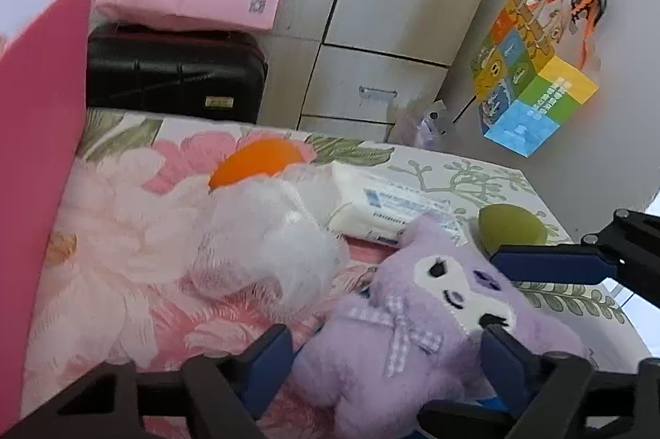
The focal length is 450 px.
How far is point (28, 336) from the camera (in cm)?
14.0
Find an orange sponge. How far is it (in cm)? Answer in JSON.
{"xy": [262, 157], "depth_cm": 23.3}
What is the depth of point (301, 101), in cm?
101.1
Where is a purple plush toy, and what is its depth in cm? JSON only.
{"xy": [399, 349], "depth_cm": 15.3}
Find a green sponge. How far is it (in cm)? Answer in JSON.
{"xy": [502, 225], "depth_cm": 28.3}
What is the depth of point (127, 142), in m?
0.249
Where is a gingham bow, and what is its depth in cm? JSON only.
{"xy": [393, 317], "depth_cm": 16.3}
